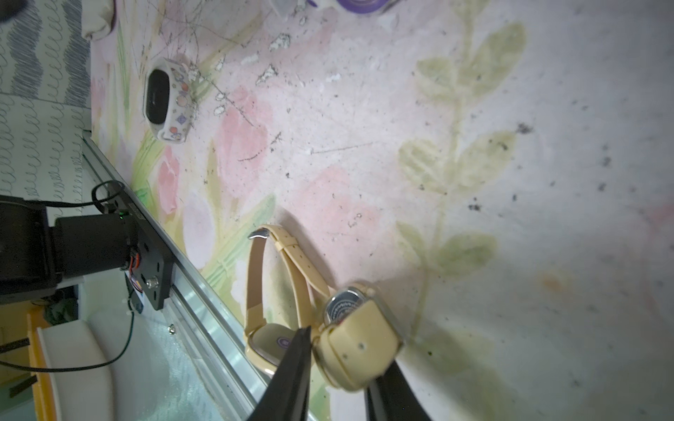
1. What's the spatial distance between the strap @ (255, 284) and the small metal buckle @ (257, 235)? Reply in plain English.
Around 1.2 in, point to point.
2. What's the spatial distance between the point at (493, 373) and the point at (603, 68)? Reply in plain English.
Around 4.0 in, point to point.
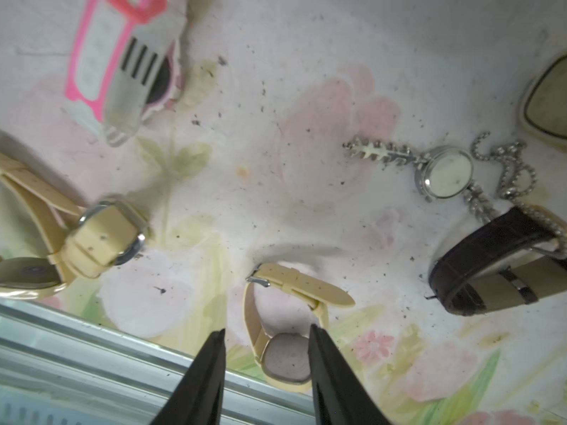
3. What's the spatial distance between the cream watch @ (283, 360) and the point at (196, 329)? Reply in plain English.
Around 2.5 in, point to point.
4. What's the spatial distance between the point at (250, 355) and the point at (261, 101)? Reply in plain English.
Around 6.3 in, point to point.
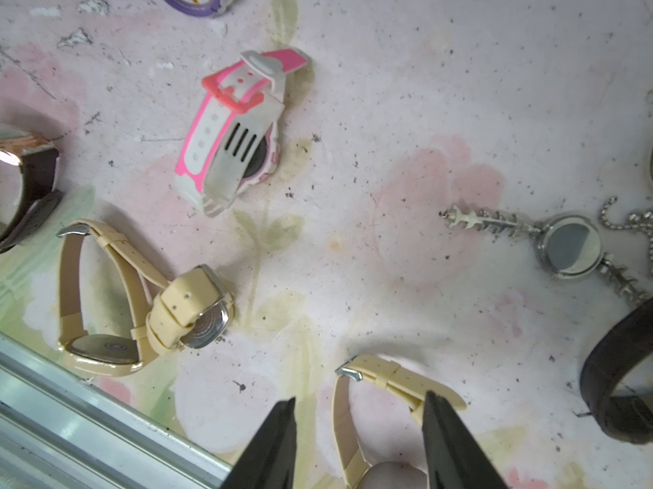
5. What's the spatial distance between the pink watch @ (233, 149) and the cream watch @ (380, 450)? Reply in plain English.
Around 6.3 in, point to point.
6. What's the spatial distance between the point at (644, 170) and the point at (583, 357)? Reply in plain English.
Around 3.2 in, point to point.
